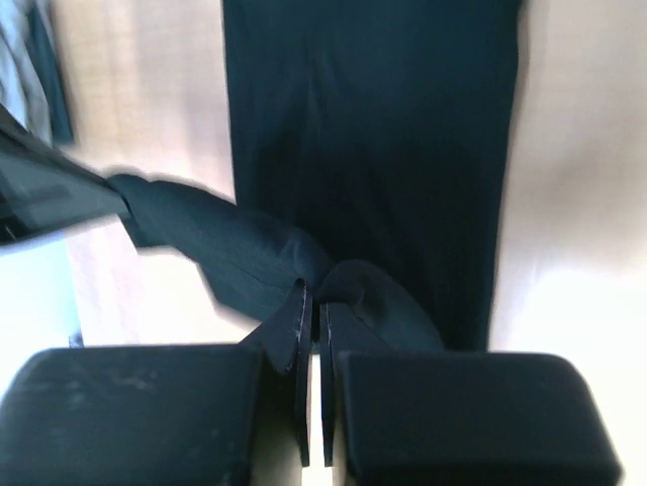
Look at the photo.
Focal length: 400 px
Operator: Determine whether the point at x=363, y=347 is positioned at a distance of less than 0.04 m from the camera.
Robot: Nope
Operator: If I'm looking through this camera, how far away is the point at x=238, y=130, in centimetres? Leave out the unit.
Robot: 31.8
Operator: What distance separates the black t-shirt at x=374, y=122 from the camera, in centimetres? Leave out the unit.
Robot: 23.5
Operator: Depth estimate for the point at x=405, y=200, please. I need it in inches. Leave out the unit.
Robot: 9.2
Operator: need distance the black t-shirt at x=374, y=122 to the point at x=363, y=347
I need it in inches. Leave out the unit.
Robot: 7.1
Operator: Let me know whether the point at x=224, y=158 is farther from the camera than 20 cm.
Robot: Yep
